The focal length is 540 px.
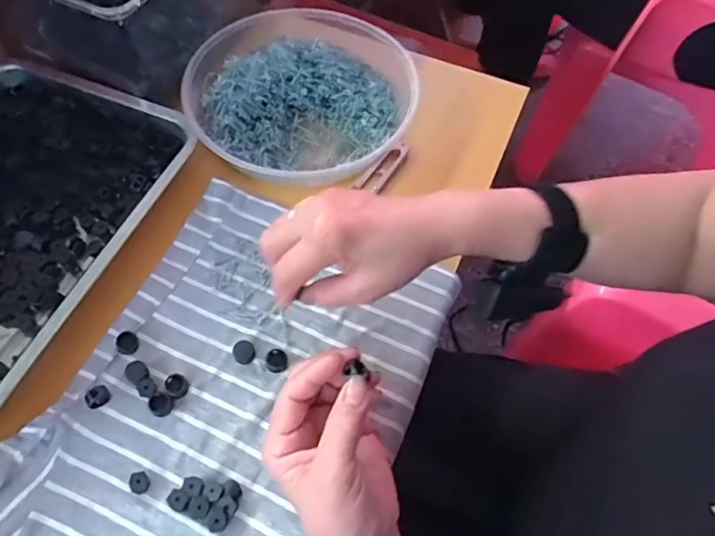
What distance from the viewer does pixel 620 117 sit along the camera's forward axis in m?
1.425

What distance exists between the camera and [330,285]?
0.370 meters

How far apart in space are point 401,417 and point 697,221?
9.34 inches

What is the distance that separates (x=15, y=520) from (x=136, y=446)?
8.8 cm

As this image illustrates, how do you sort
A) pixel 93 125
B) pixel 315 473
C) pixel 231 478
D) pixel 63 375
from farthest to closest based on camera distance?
pixel 93 125 → pixel 63 375 → pixel 231 478 → pixel 315 473

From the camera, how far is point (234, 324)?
434 mm

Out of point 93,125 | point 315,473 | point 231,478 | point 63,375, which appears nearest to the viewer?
point 315,473

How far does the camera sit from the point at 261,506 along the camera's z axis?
1.225 feet

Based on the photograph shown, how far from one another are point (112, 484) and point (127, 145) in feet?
1.005

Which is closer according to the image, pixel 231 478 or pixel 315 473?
pixel 315 473

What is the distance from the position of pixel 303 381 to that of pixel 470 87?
394 mm

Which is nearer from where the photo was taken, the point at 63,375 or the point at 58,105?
the point at 63,375

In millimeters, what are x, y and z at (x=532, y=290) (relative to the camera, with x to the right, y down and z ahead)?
(127, 16, 416)

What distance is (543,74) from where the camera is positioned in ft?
4.373

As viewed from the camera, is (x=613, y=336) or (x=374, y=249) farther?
(x=613, y=336)

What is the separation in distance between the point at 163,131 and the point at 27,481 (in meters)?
0.315

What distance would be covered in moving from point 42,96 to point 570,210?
1.645 ft

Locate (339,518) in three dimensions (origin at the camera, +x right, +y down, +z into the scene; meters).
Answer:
(-0.012, 0.146, 0.323)

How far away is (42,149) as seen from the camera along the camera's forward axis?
19.40 inches

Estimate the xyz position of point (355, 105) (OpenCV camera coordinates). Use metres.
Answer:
(-0.003, -0.163, 0.538)

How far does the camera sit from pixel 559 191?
396 millimetres

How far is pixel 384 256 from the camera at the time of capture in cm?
34.6

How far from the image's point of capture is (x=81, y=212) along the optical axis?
1.523ft
